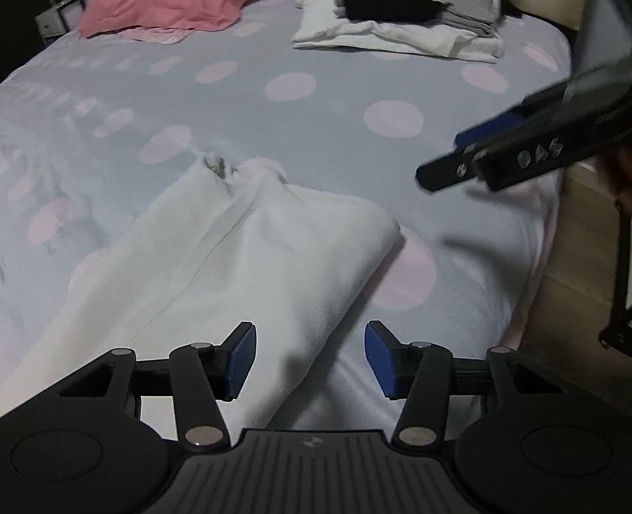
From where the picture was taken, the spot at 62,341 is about 22 centimetres away.
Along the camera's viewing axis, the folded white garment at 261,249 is 27 centimetres out.
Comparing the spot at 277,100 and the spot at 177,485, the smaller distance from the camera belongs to the spot at 177,485.
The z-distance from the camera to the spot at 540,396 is 7 centimetres.
